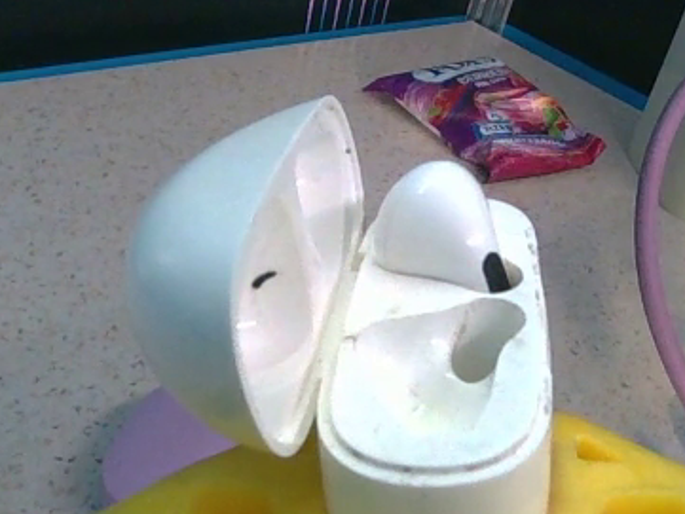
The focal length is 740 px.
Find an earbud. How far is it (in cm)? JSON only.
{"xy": [433, 234], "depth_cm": 7.8}
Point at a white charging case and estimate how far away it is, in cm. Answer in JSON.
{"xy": [270, 323], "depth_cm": 6.5}
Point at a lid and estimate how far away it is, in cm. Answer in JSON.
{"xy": [243, 243], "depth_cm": 6.0}
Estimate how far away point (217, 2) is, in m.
0.632
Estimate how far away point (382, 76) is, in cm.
60.6
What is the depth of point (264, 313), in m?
0.065
